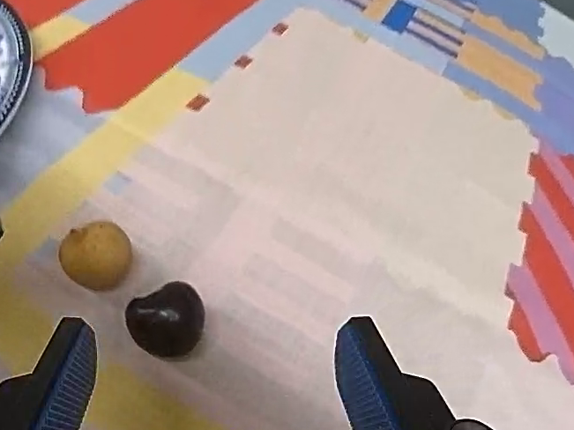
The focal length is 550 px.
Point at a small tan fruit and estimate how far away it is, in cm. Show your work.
Pixel: (96, 255)
Edge pixels: (69, 231), (125, 279)
Apparent size = sqrt((125 - 69)^2 + (279 - 231)^2) = 74 px
True size: about 2.8 cm
Distance from the camera = focal length * true size / apparent size = 550 * 2.8 / 74 = 20.8 cm
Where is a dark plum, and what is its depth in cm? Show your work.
Pixel: (166, 316)
Edge pixels: (133, 340), (204, 307)
Apparent size = sqrt((204 - 133)^2 + (340 - 307)^2) = 78 px
True size: about 2.8 cm
Distance from the camera = focal length * true size / apparent size = 550 * 2.8 / 78 = 19.7 cm
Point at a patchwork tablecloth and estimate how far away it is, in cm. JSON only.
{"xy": [383, 138], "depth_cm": 29.5}
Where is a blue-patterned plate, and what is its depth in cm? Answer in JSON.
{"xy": [7, 84], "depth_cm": 25.6}
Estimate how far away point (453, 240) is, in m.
0.254
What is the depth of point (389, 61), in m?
0.347
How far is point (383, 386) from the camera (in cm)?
9.2
